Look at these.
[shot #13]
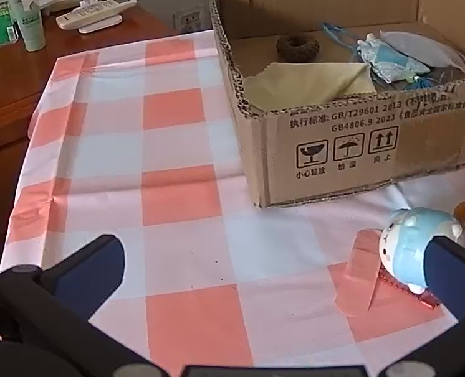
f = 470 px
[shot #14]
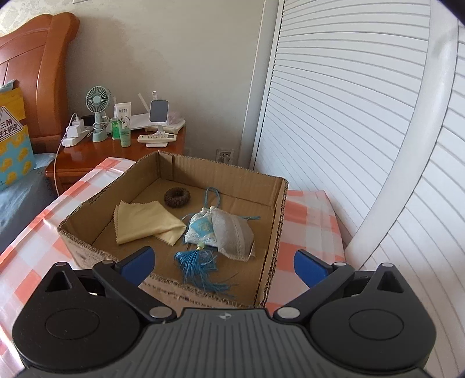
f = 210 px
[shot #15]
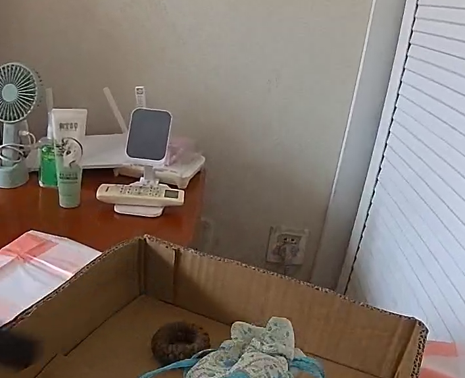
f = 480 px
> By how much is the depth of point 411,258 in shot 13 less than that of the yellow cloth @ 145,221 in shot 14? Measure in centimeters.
7.7 centimeters
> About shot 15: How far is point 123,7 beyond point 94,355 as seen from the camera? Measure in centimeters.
around 53.2 centimeters
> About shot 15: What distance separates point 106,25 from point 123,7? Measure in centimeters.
around 4.7 centimeters
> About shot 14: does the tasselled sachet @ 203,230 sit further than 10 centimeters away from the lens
yes
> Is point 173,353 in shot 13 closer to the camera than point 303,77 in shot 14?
yes
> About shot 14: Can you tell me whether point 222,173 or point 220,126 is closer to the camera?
point 222,173
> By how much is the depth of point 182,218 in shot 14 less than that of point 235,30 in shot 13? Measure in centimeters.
12.9 centimeters
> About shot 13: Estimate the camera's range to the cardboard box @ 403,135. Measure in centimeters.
around 28.7 centimeters
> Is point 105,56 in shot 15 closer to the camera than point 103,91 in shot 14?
no
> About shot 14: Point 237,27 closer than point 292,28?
no
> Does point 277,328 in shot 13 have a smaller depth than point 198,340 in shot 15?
yes
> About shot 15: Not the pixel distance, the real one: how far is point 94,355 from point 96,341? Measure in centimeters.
around 1.6 centimeters
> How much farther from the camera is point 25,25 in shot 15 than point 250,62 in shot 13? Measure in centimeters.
44.4 centimeters
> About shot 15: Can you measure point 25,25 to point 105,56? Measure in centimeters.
around 18.0 centimeters
